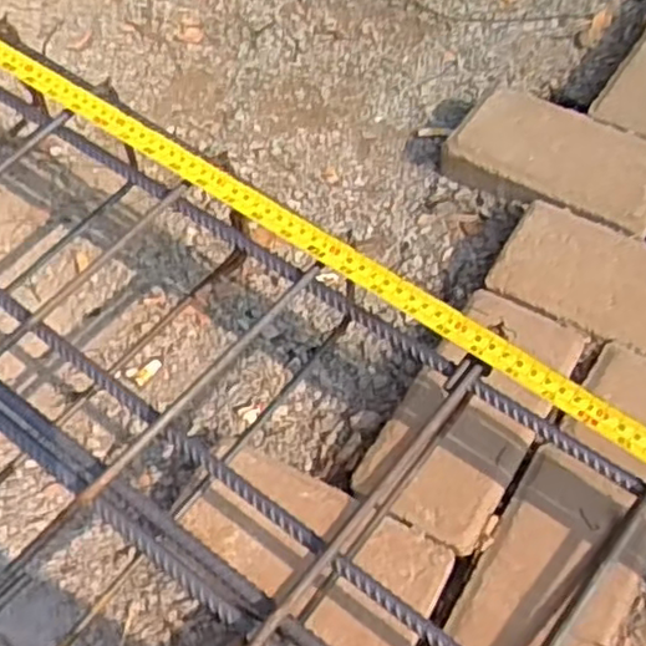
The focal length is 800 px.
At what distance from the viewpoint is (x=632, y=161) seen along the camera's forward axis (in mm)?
754

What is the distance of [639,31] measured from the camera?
2.913 feet

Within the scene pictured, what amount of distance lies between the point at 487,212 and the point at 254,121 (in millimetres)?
282

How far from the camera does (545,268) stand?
0.694 metres

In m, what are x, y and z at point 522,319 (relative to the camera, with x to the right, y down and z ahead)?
(0.165, -0.003, 0.658)

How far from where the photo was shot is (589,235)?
2.325ft

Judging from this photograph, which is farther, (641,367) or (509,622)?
(641,367)

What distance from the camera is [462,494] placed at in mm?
596

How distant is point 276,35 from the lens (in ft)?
3.134

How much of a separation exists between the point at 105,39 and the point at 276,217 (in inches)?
22.02

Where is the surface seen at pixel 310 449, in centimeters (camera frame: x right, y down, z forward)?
(-1.0, 10.5, 66.6)

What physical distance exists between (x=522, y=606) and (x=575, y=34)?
657 mm

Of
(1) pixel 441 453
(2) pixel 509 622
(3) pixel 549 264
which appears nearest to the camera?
(2) pixel 509 622

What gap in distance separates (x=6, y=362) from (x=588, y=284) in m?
0.531

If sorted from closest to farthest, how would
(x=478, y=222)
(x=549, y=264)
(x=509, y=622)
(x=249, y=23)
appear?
1. (x=509, y=622)
2. (x=549, y=264)
3. (x=478, y=222)
4. (x=249, y=23)

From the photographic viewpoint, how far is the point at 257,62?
93.3 centimetres

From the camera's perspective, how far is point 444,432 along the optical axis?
23.96 inches

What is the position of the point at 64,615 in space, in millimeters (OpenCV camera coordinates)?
(-202, 228, 633)

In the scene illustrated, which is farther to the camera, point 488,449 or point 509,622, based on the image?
point 488,449

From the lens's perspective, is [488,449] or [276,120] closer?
[488,449]

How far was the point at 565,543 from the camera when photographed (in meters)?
0.571

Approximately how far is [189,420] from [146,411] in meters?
0.198

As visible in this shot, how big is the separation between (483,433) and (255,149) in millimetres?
413
